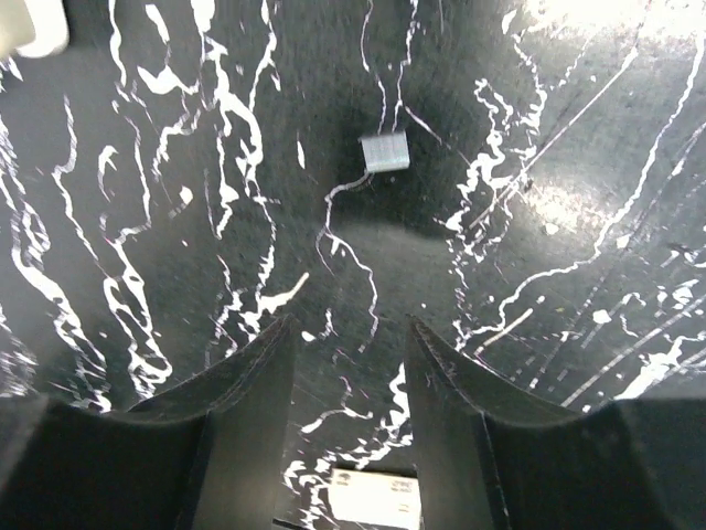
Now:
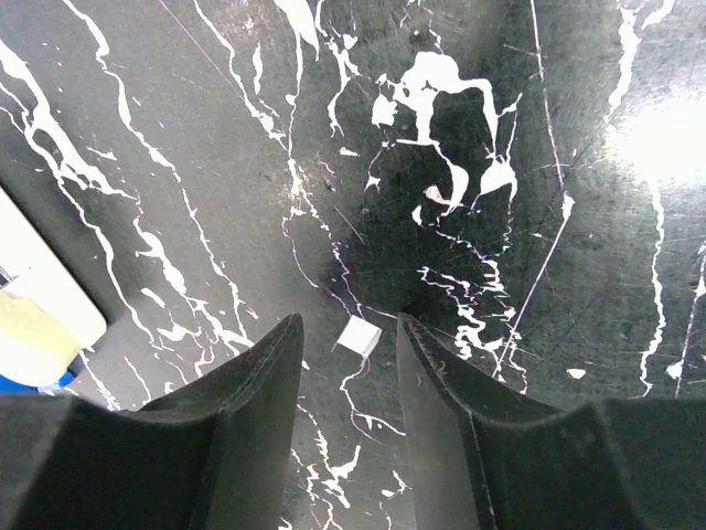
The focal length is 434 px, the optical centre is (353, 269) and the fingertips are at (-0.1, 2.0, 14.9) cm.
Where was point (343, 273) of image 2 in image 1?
[404, 61]
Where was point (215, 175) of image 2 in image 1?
out of view
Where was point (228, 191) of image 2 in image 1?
out of view
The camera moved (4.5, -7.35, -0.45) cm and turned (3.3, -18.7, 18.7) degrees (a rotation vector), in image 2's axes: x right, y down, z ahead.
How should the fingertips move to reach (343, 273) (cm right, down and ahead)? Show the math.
In image 1: (404, 61)
Lens distortion: small
With the camera's turn undone = (404, 61) rotated by (-3.3, 18.7, -18.7) degrees = (481, 49)
Parallax in y = 49 - 273 = -224 px
Pixels from centre = 49 - 269 = -220 px
Depth = (focal length × move down - pixels from centre × move ahead) / parallax = (434 × (-7.35) - (-220) × (-0.45)) / (-224) = (-3189.9 - 99) / (-224) = -3288.9 / (-224) = 14.7 cm
Right of the camera = (x - centre x) × depth / focal length = (343 - 353) × 14.7 / 434 = -0.3 cm
Down from the camera = (y - centre y) × depth / focal length = (273 - 269) × 14.7 / 434 = 0.1 cm
Offset = (right, down, depth) - fingertips = (-0.3, 0.1, 14.7) - (-0.1, 2.0, 14.9) = (-0.2, -1.9, -0.2) cm
Is that point where the fingertips would close? maybe
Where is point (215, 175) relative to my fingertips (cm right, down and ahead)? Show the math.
In image 1: out of view, so can't triangulate
Estimated depth ≈ 13.9 cm
Right of the camera = (x - centre x) × depth / focal length = (215 - 353) × 13.9 / 434 = -4.4 cm
Down from the camera = (y - centre y) × depth / focal length = (175 - 269) × 13.9 / 434 = -3.0 cm
Offset = (right, down, depth) - fingertips = (-4.4, -3.0, 13.9) - (-0.1, 2.0, 14.9) = (-4.3, -5.0, -1.0) cm
Is that point where the fingertips would close? no
